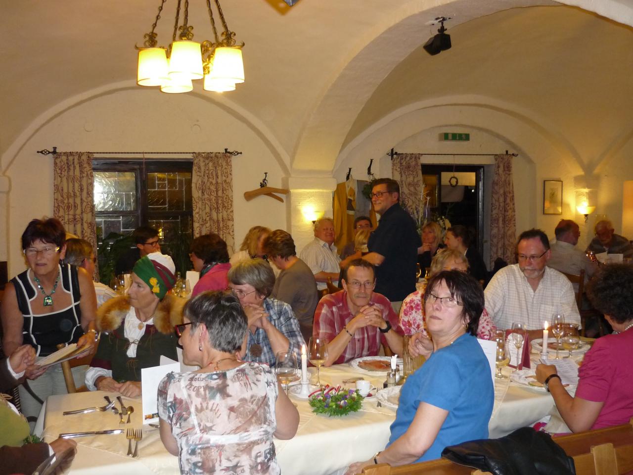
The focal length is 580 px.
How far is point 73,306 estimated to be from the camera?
3.62 meters

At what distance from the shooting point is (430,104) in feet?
29.5

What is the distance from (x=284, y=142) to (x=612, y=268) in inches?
234

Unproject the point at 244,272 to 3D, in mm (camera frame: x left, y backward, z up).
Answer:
(398, -3215, -193)

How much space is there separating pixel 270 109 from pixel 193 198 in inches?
68.2

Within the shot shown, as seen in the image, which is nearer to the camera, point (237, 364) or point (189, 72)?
point (237, 364)

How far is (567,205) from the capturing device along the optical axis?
10.3m

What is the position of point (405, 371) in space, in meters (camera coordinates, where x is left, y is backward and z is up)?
(-0.44, -2.87, -0.66)

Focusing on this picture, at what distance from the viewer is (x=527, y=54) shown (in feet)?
23.4

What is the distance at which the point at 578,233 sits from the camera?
22.7ft

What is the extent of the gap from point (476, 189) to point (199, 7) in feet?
21.1

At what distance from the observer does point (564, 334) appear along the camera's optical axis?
3367mm

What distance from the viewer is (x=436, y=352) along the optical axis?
205 cm

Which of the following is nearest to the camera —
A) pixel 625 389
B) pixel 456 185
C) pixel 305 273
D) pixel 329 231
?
pixel 625 389

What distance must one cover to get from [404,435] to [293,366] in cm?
88

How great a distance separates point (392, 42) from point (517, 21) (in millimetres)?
1612

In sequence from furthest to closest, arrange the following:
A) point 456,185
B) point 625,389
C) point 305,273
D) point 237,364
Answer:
point 456,185
point 305,273
point 625,389
point 237,364

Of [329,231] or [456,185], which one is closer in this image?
[329,231]

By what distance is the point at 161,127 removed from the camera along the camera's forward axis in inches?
318

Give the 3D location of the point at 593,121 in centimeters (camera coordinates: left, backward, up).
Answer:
(-445, -934, 186)

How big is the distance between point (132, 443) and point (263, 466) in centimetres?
62

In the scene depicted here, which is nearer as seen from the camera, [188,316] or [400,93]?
[188,316]

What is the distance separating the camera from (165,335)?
3057 millimetres
